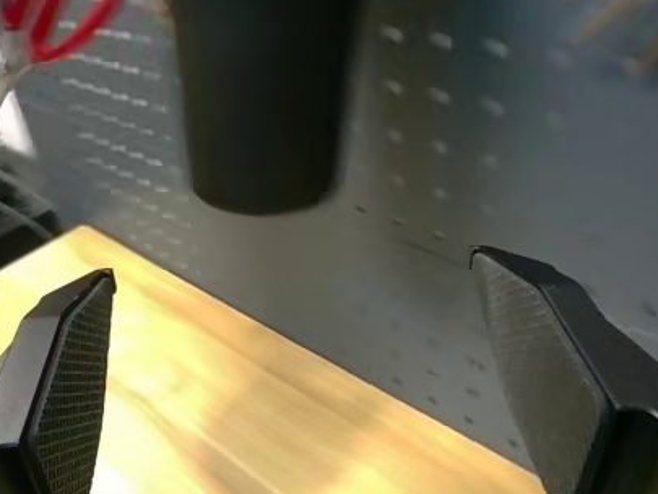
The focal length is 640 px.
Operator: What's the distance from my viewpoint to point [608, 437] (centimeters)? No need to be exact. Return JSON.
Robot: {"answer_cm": 9}
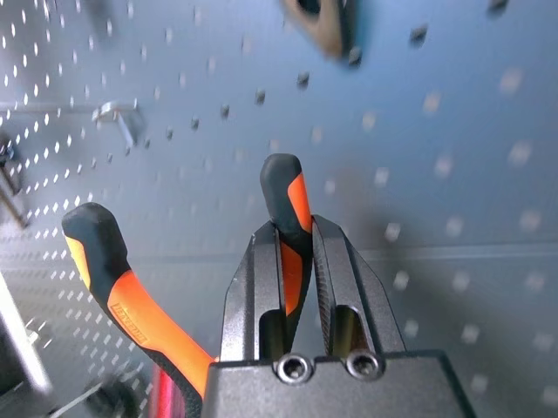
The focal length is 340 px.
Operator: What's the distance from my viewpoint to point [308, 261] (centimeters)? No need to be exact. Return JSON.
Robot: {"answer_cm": 12}
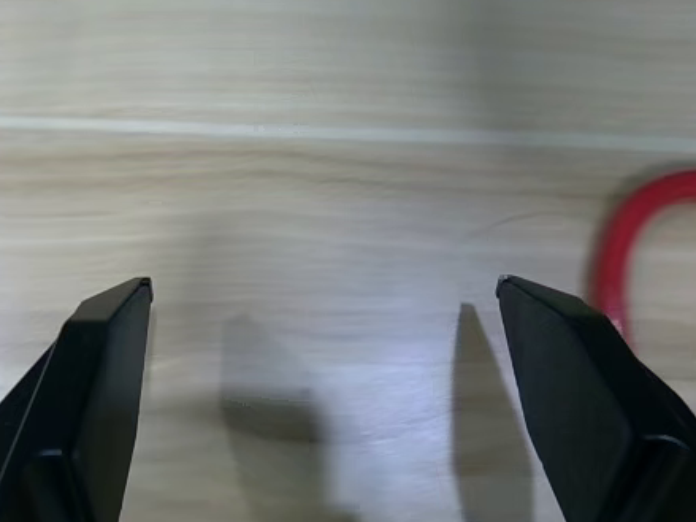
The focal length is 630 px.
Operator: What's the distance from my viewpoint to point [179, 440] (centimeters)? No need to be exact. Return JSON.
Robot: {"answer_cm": 14}
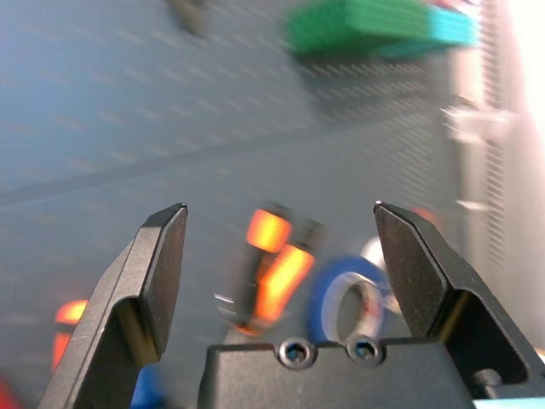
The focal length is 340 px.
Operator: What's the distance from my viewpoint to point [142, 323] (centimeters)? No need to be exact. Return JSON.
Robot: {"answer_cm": 8}
